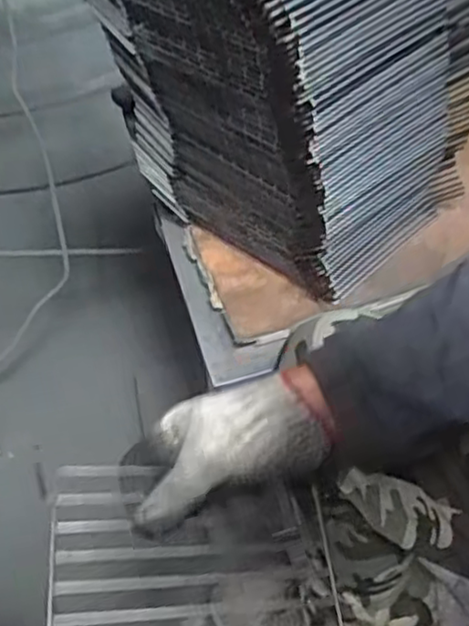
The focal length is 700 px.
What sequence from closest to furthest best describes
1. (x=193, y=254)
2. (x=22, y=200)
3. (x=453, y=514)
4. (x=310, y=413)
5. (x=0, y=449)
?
(x=310, y=413) → (x=453, y=514) → (x=193, y=254) → (x=0, y=449) → (x=22, y=200)

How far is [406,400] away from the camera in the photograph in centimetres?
46.4

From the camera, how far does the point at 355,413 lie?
0.467m

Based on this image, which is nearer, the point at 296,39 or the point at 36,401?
the point at 296,39

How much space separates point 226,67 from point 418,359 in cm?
30.5

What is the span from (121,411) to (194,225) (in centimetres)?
60.5

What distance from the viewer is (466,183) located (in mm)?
847

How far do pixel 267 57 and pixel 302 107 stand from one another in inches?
1.77

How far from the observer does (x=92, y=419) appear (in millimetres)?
1330

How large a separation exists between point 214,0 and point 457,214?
38.7cm

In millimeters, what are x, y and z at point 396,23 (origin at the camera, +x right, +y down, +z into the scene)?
(140, -242, 620)

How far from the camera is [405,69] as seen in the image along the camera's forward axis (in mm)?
650

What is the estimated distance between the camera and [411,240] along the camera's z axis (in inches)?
31.36

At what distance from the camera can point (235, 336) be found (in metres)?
0.724

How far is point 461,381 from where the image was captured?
0.460 metres

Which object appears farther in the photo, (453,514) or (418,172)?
(418,172)

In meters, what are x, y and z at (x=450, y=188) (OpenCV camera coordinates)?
(0.246, -0.137, 0.800)

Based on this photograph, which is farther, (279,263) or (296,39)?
(279,263)

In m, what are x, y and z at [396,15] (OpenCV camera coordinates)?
(0.139, -0.246, 0.617)

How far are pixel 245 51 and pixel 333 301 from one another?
261 mm

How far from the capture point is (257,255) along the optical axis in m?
0.787

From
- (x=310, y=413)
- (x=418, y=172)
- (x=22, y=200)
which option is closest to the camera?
(x=310, y=413)

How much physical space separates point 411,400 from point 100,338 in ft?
3.196
